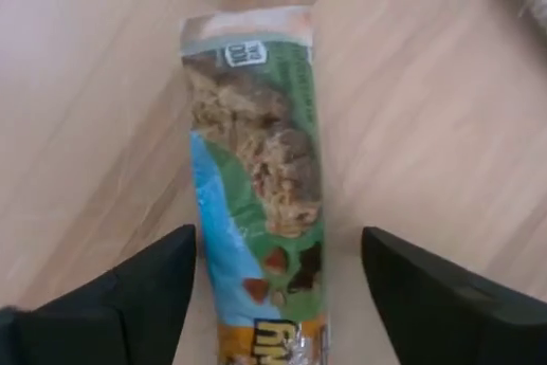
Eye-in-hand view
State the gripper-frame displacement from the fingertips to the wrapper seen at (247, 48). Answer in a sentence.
Relative to the jaws and in their own frame, the wrapper seen at (247, 48) is 1.1 cm to the left, 5.9 cm up and 0.3 cm forward.
